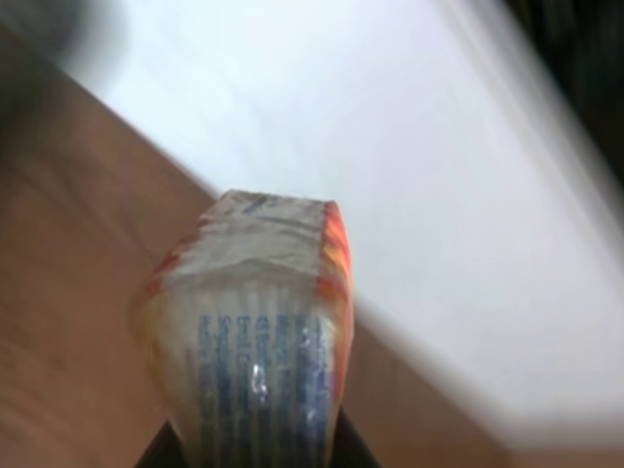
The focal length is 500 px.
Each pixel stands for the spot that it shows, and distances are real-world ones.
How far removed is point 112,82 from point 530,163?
45.6cm

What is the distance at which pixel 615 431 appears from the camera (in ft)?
3.496

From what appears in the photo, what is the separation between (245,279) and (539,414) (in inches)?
46.08

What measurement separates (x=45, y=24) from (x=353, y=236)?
44.9 cm

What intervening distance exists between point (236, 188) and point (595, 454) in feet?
3.015

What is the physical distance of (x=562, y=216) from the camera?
618 millimetres

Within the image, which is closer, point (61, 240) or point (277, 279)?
point (277, 279)

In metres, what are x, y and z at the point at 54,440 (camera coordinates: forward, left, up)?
(0.418, 0.227, -0.183)

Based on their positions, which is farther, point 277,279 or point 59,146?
point 59,146

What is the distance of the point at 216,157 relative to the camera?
606 mm

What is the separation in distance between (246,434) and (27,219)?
0.471m

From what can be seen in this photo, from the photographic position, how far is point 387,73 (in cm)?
48.4

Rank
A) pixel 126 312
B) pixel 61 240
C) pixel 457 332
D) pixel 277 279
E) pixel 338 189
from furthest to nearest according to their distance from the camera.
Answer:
1. pixel 457 332
2. pixel 338 189
3. pixel 126 312
4. pixel 61 240
5. pixel 277 279

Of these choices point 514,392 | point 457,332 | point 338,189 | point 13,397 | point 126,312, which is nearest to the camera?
point 13,397

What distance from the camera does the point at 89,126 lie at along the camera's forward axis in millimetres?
532

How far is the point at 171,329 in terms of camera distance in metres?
0.062

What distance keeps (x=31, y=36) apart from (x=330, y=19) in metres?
0.311

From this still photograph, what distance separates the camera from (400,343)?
0.906m

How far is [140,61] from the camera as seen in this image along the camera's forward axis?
0.499m

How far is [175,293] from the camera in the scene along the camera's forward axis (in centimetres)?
6.2

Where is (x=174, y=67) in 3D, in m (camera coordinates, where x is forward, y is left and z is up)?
(0.502, 0.142, 0.171)

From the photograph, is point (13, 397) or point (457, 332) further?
point (457, 332)

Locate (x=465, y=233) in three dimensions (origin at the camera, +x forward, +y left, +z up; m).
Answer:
(0.664, -0.191, 0.001)
